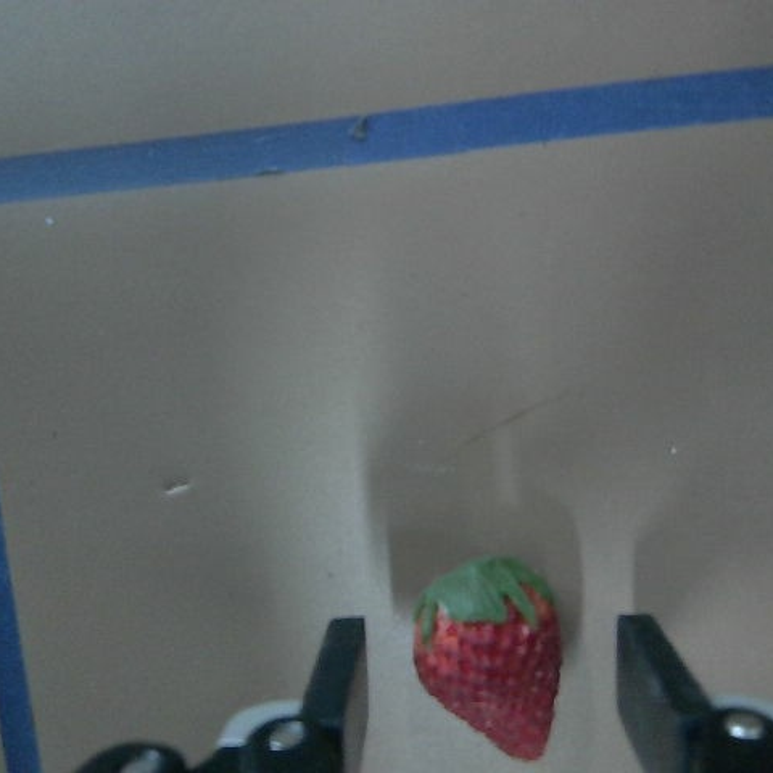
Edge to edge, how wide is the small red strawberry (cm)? 3.1 cm
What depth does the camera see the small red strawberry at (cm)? 14.4 cm
